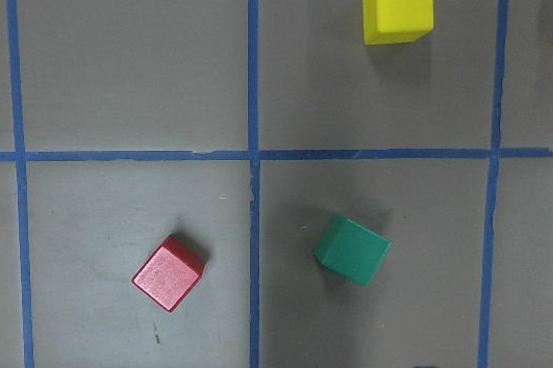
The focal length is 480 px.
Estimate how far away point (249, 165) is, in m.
0.49
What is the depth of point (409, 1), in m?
0.42
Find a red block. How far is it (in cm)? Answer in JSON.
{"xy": [174, 268], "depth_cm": 45.1}
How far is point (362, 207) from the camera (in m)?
0.49
